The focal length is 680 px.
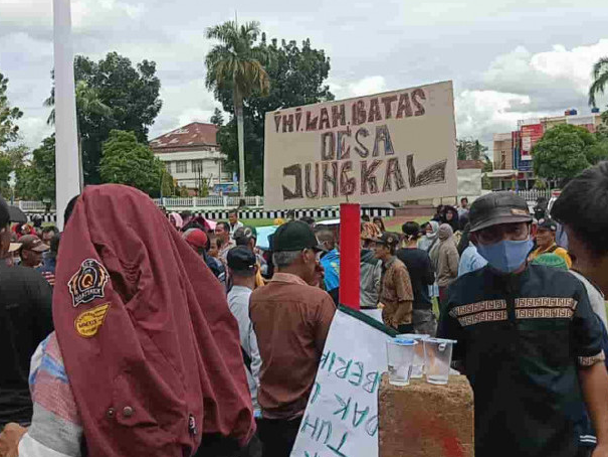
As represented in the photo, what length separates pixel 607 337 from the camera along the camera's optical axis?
151 inches

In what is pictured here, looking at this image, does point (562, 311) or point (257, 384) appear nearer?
point (562, 311)

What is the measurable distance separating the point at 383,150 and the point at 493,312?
181 centimetres

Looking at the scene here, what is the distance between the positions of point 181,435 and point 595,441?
1864 mm

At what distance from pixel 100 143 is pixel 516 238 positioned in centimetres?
5164

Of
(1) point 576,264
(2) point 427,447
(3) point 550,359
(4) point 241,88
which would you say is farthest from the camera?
(4) point 241,88

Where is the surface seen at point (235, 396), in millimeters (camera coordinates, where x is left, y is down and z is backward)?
(191, 468, -1911)

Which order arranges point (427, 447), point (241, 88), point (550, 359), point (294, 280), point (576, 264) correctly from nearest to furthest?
point (576, 264) < point (427, 447) < point (550, 359) < point (294, 280) < point (241, 88)

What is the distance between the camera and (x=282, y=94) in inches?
2007

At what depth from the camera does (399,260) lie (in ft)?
24.8

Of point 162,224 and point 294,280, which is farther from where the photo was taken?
point 294,280

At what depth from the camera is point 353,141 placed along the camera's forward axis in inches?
178

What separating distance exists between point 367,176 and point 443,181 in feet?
1.79

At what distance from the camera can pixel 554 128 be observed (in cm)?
6072

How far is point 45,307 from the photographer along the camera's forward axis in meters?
2.67

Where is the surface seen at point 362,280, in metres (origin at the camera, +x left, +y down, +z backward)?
(-0.62, 0.55, -7.29)

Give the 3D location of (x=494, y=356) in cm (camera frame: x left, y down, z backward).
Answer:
(-77, 52, -276)

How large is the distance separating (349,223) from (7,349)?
7.63 feet

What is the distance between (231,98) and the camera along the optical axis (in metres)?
47.8

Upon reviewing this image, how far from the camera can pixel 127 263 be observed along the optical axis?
1726 mm

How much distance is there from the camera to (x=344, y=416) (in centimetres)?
355

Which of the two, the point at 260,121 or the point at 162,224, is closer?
the point at 162,224

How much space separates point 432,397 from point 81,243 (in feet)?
4.05
